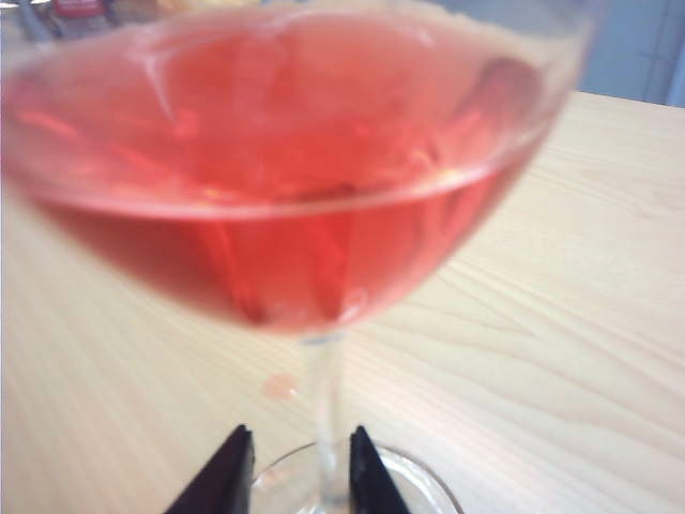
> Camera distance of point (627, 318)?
21.2 cm.
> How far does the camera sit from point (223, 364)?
20.3 cm.
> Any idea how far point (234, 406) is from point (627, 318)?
16.9 cm.
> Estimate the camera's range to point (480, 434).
16.8 cm.
